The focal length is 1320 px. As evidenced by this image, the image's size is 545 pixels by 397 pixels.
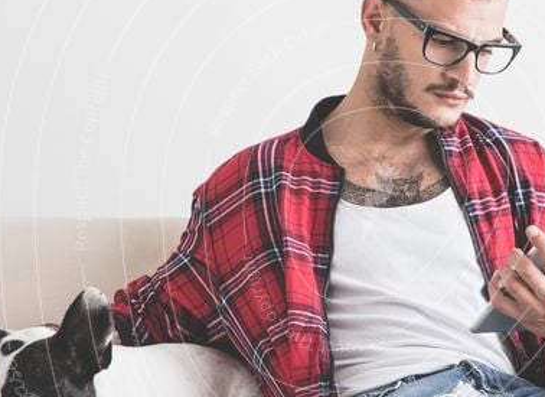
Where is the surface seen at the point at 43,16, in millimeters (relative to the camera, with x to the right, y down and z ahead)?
(-454, -362, 2693)

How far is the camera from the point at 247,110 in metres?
2.66

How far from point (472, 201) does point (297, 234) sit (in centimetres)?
30

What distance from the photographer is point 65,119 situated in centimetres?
273

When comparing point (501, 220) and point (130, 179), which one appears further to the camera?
point (130, 179)

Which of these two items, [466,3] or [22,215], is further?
[22,215]

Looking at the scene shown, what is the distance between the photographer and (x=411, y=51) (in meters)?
2.13

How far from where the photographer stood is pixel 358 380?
6.78 feet

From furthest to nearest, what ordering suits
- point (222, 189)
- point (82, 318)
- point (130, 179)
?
point (130, 179)
point (222, 189)
point (82, 318)

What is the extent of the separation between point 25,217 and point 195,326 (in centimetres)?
43

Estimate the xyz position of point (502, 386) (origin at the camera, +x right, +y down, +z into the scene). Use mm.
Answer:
(367, 299, 2083)

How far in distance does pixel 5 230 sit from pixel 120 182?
34cm

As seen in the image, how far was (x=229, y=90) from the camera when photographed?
267cm

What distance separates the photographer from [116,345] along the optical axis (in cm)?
215

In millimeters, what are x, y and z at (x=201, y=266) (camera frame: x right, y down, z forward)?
(-119, 114, 2229)

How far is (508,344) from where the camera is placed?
2.18 metres

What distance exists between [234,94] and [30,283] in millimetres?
570

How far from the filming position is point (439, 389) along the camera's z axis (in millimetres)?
1992

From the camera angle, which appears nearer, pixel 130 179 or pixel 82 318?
pixel 82 318

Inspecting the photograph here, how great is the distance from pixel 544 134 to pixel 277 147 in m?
0.70

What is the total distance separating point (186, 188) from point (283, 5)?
1.36 feet

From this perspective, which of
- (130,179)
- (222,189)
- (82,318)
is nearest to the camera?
(82,318)

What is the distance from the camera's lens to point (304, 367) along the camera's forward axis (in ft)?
6.79
